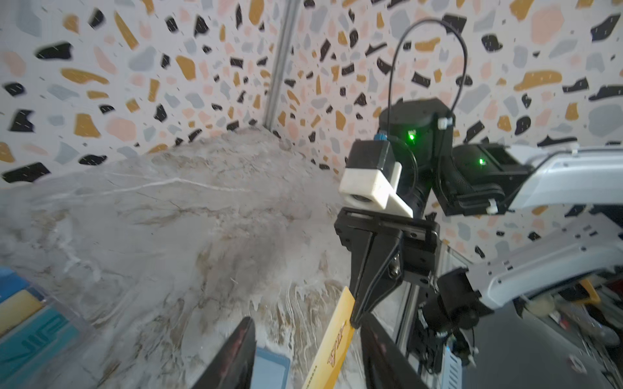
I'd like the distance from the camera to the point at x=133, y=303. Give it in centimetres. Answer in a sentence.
It's 34.1cm away.
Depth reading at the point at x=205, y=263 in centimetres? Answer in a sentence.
It's 42.3cm away.
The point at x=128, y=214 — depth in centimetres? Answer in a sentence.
I'd say 43.6cm.
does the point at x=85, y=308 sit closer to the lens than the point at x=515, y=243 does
Yes.
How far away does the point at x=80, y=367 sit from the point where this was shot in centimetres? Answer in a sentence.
That's 27.8cm.
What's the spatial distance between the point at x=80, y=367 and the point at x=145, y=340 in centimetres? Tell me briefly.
Approximately 6.7cm.
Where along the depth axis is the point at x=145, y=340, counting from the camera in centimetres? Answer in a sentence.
It's about 31.8cm away.
